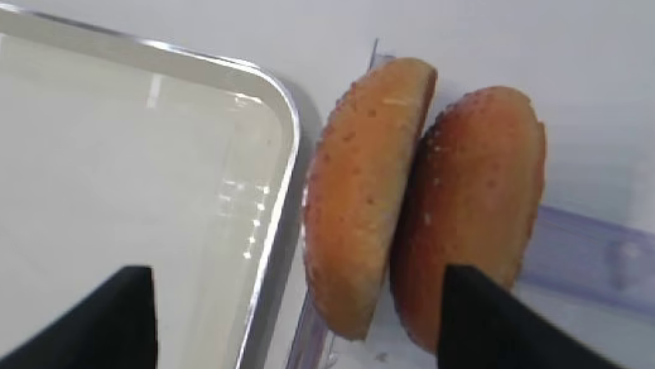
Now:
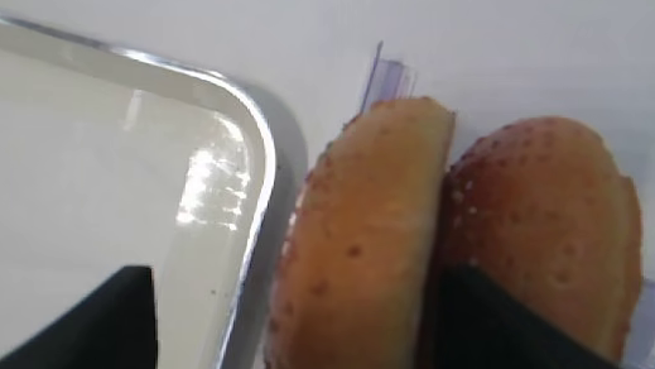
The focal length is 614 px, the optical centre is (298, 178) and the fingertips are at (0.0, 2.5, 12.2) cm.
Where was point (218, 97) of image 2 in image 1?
[250, 83]
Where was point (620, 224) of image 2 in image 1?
[532, 149]
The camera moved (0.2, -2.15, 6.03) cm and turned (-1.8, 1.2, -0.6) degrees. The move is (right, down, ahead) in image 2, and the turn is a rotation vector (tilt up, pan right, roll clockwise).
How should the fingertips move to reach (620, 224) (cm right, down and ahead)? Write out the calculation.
Same point in image 1: (532, 149)
Lens distortion: small
Corrected for the turn = (532, 149) rotated by (1.8, -1.2, 0.6) degrees = (518, 132)
Disparity in x = 518 - 620 = -102 px
Pixels from centre = 518 - 298 = 220 px
Depth = (focal length * move right - pixels from centre * move ahead) / disparity = (614 * 0.2 - 220 * 6.03) / (-102) = (122.8 - 1326.6) / (-102) = -1203.8 / (-102) = 11.8 cm
Right of the camera = (x - centre x) * depth / focal length = (620 - 298) * 11.8 / 614 = 6.2 cm
Down from the camera = (y - centre y) * depth / focal length = (224 - 178) * 11.8 / 614 = 0.9 cm
Offset = (right, down, depth) - fingertips = (6.2, 0.9, 11.8) - (0.0, 2.5, 12.2) = (6.2, -1.6, -0.4) cm
Would the fingertips close on that exact spot? no
